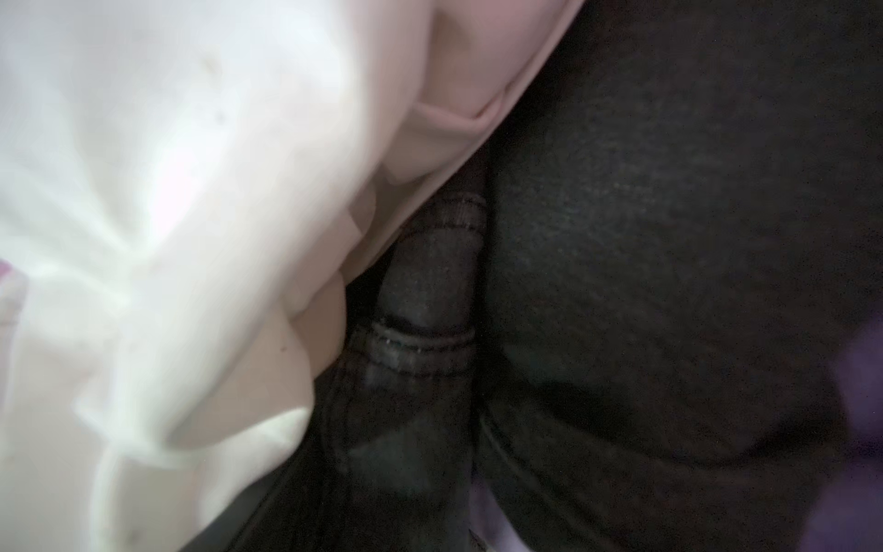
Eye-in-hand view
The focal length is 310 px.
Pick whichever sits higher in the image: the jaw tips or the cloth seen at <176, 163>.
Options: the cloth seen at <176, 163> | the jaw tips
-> the cloth seen at <176, 163>
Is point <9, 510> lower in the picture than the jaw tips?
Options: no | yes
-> yes
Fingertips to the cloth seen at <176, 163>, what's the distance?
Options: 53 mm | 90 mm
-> 90 mm
